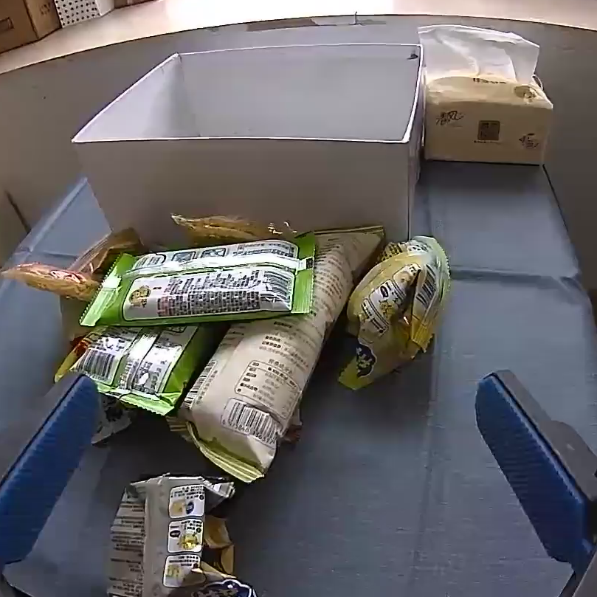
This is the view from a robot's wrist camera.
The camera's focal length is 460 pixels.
- When pixel columns are numbered from the left, which object has the smaller column index, the tissue pack or the long cream packet at (277, 363)?
- The long cream packet
- By the rule that equal-sized things look smaller with distance, which of two equal-sized objects at these positions would seem largest, the long cream packet at (277, 363) or the tissue pack?
- The long cream packet
- To help a person at the camera spot the tissue pack, should I tell them it's left or right of the green-edged packet at (204, 285)?
- Right
- Seen from the camera, which direction should I sweep my arm to get from the yellow pouch over to the green-edged packet at (204, 285): left or right?
- Left
- Working rightmost-first in the camera view, which should be grasped before the other, the long cream packet at (277, 363) or the yellow pouch?
- The yellow pouch
